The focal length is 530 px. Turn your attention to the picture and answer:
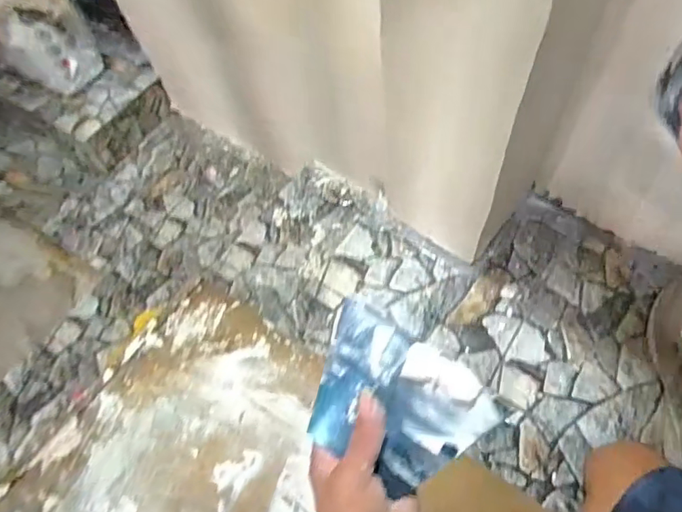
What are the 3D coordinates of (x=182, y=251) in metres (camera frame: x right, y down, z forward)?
(-0.372, -0.016, 1.358)

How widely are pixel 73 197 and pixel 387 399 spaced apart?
4.438 ft

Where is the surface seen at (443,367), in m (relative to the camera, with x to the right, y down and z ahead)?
(0.075, 0.078, 0.372)

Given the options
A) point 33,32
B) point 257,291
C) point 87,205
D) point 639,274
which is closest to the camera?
point 639,274

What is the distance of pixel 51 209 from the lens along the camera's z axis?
1.530m

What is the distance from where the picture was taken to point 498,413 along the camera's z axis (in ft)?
1.176

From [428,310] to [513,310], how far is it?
0.127m

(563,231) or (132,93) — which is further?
(132,93)

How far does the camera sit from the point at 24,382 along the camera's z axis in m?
1.300

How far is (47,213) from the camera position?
1.529m

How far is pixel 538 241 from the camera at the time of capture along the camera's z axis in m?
0.807

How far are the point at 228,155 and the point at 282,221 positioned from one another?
372 millimetres

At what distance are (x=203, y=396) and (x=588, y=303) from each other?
22.31 inches

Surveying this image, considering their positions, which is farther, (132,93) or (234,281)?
(132,93)

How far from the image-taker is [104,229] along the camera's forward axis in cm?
141.8

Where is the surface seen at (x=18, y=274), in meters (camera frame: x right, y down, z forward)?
(-0.926, 0.043, 1.735)

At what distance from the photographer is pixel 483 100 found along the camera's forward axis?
0.520 m

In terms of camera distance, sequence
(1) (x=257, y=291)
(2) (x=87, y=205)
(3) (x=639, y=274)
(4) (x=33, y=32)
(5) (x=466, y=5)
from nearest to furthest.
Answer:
(5) (x=466, y=5)
(3) (x=639, y=274)
(1) (x=257, y=291)
(4) (x=33, y=32)
(2) (x=87, y=205)

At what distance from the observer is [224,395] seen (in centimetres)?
76.1

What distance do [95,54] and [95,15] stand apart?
3.81 inches

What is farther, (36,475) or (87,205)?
(87,205)

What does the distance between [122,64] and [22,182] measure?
1.324ft

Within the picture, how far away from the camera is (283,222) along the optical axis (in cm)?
117.3
